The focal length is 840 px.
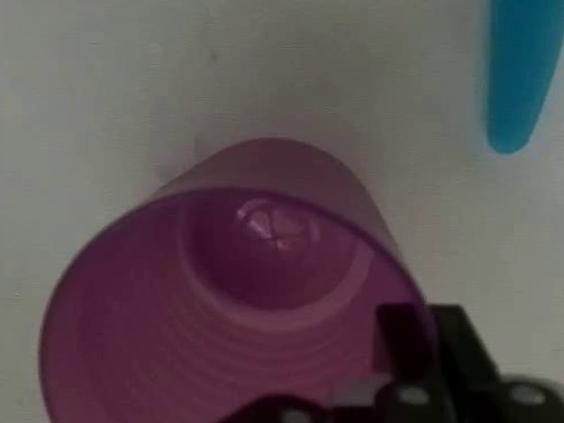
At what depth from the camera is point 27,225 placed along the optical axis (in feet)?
0.761

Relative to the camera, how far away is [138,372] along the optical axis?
0.625ft

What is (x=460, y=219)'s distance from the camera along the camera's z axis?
23.5 centimetres

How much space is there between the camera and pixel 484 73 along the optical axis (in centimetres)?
22.0

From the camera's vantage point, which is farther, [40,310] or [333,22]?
[40,310]

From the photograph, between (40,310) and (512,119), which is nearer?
(512,119)

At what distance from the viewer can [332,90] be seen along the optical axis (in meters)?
0.221

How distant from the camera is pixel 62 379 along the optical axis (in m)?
0.171

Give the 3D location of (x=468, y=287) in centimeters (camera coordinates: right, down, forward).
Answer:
(5.4, 2.2, 24.3)

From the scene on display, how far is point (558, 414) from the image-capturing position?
12.2cm

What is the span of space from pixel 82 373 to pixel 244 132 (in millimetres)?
80

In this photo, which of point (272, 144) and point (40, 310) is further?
point (40, 310)

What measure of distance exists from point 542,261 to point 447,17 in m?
0.076

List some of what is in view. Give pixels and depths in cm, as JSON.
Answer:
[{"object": "blue knife", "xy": [531, 7], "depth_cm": 21.1}, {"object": "purple cup", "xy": [212, 315], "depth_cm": 21.8}]

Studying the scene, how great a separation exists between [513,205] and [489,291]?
0.088 ft

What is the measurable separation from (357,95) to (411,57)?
0.055ft

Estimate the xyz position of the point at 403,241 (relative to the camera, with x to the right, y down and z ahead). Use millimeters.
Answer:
(34, 9, 237)

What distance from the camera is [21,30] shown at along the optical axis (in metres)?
0.213
